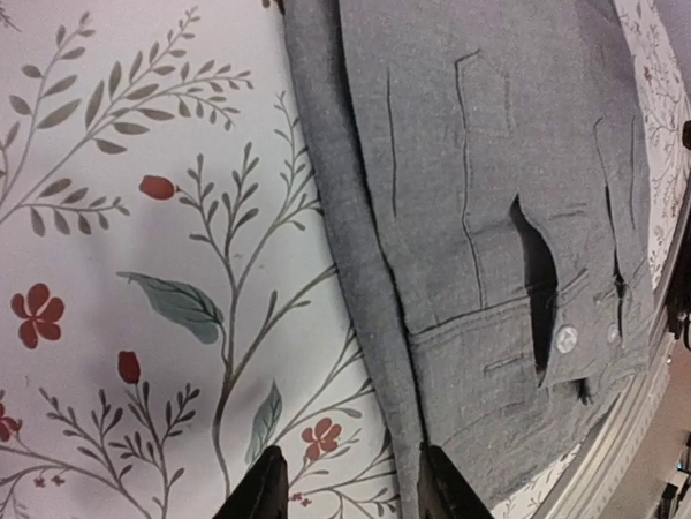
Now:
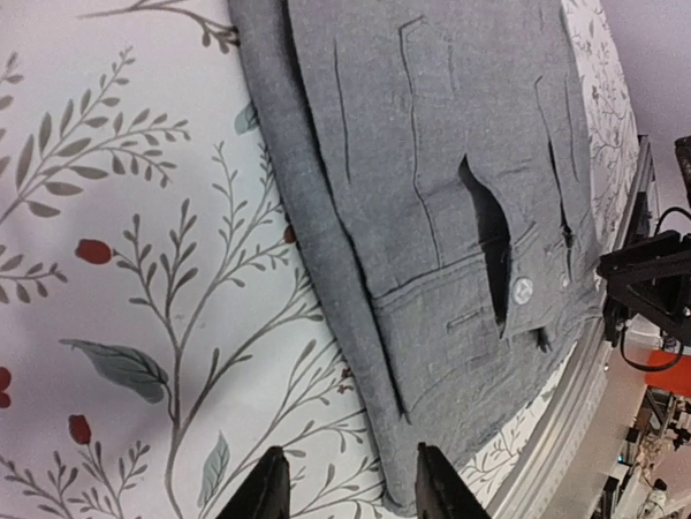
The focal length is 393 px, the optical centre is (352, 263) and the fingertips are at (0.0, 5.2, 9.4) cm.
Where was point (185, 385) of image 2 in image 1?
[241, 327]
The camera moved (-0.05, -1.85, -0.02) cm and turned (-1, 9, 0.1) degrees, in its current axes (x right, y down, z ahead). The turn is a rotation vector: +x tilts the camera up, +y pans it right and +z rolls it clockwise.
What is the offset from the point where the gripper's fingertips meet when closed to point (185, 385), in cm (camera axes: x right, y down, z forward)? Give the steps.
In image 1: (241, 327)
Lens distortion: too large to triangulate
Depth ≈ 10.2 cm
Right of the camera ≈ -4.8 cm
Down from the camera ≈ 3.5 cm
Offset = (right, down, depth) − fingertips = (-4.8, 3.5, 10.2) − (0.0, 5.2, 9.4) = (-4.8, -1.7, 0.8) cm
Between the fingers? maybe
